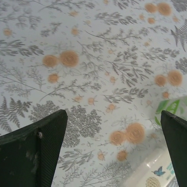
The lateral correction needed for the labelled bottle at <156, 174> is to the right.
To bring the tool in line with the translucent green bottle at <181, 108>, nudge it right.
The remaining forward travel before the fingers are even with the translucent green bottle at <181, 108> is 7 cm.
In this image, the depth of the labelled bottle at <156, 174> is roughly 27 cm.
